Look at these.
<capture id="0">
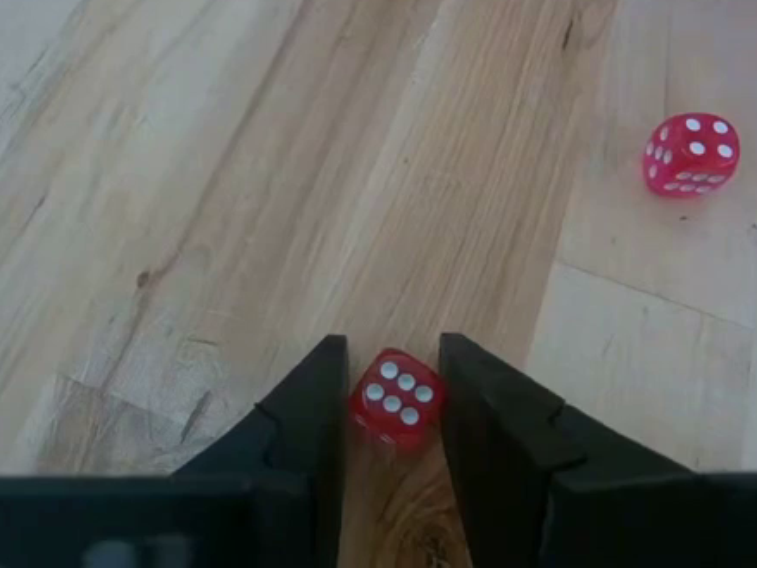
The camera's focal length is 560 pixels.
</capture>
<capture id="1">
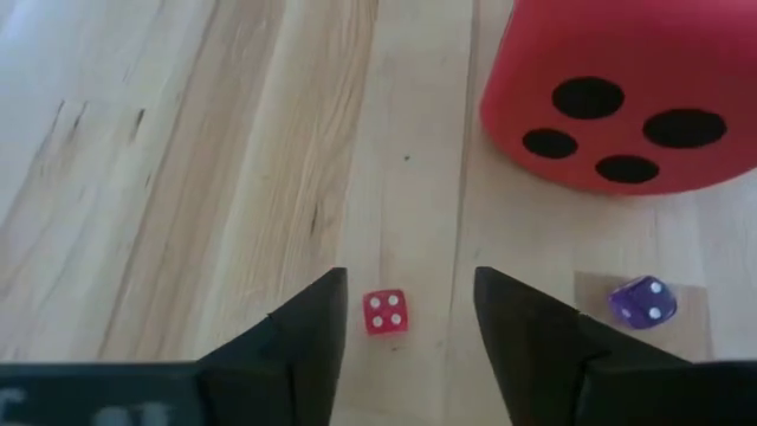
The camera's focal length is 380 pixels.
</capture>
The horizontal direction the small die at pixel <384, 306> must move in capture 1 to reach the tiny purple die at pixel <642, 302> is right.
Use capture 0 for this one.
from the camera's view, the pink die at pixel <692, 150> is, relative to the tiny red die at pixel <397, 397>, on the right.
